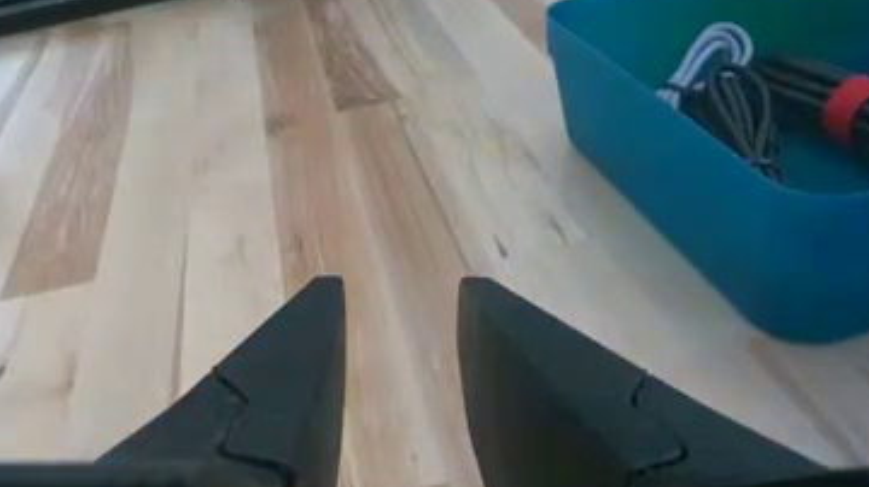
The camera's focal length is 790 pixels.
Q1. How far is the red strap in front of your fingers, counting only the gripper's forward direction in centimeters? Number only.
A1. 22.8

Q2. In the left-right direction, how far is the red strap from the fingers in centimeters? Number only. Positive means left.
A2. -21.5

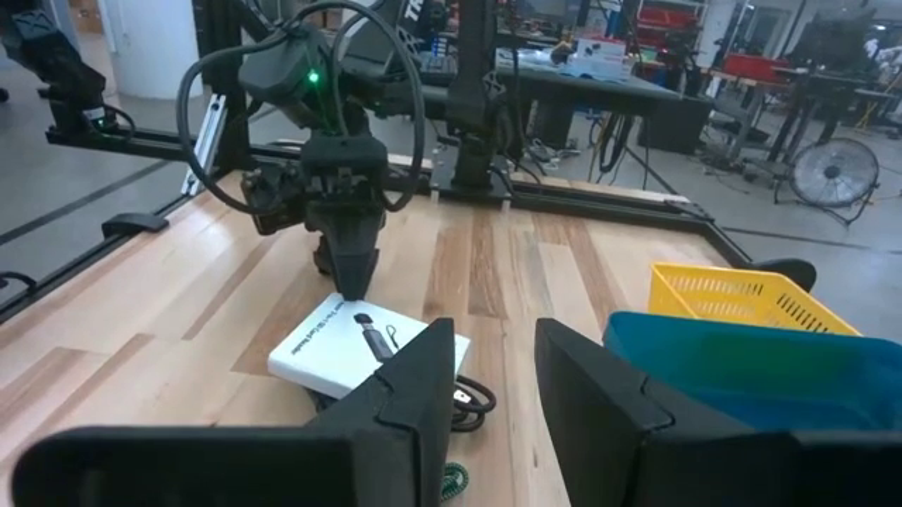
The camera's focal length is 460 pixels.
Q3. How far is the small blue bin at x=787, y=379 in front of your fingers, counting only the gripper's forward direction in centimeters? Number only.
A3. 22.9

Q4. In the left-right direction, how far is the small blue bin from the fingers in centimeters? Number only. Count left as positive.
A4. -27.2

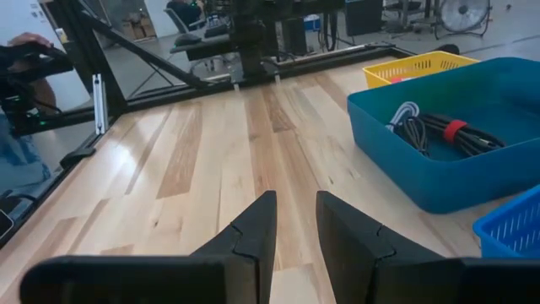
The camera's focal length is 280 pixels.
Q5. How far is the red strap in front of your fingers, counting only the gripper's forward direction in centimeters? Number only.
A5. 23.0

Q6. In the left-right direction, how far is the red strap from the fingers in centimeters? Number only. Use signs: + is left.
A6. -21.6

